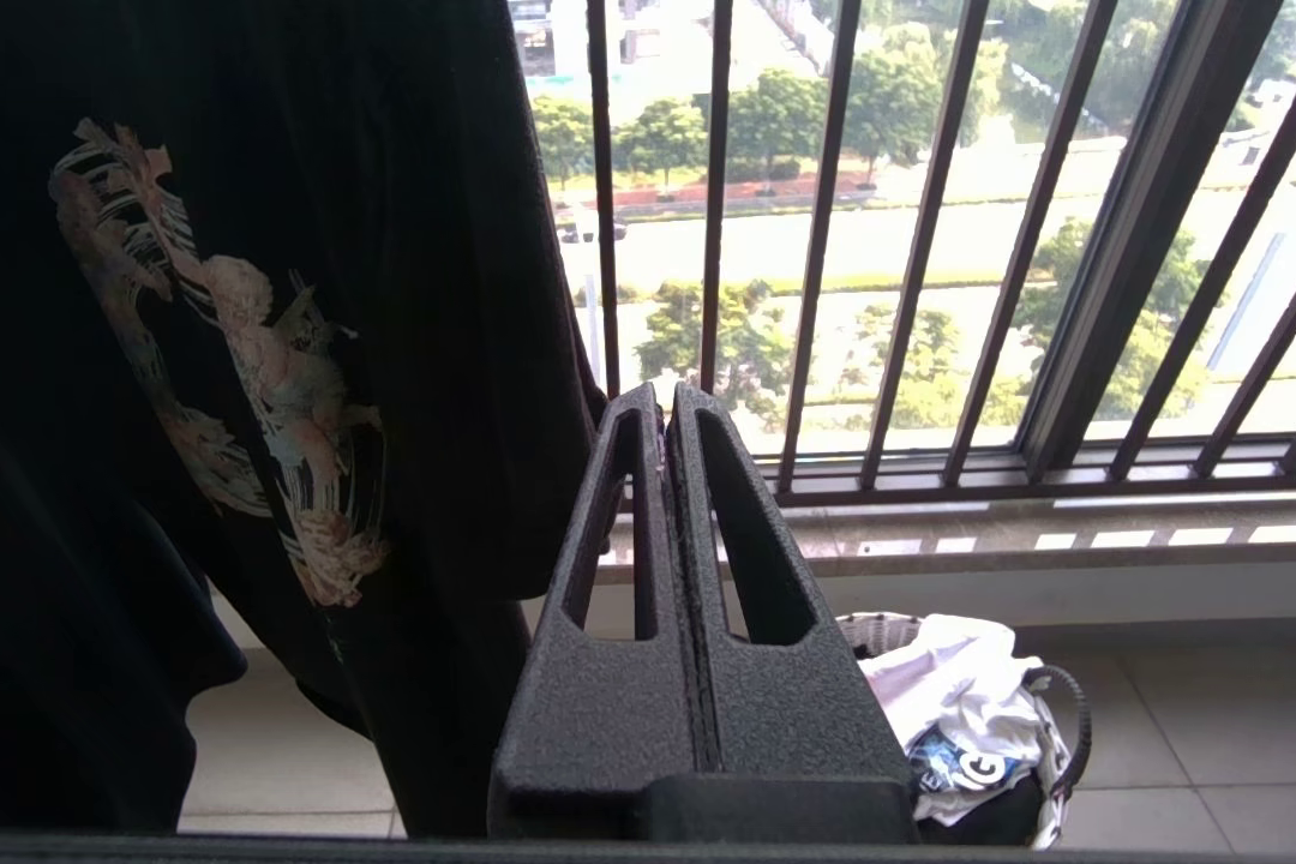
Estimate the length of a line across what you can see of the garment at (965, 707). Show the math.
True span ~ 21.2 cm
Edge pixels: (932, 616), (998, 795)
Span in pixels = sqrt((998 - 932)**2 + (795 - 616)**2) = 191 px
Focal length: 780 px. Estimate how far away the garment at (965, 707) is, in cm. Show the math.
Distance = focal length * true span / span in pixels = 780 * 21.2 / 191 = 86.6 cm
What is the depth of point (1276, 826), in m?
1.099
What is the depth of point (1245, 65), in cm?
82.0
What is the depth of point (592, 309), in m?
1.008
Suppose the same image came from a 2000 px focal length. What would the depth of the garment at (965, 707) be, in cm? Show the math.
Distance = focal length * true span / span in pixels = 2000 * 21.2 / 191 = 222.0 cm
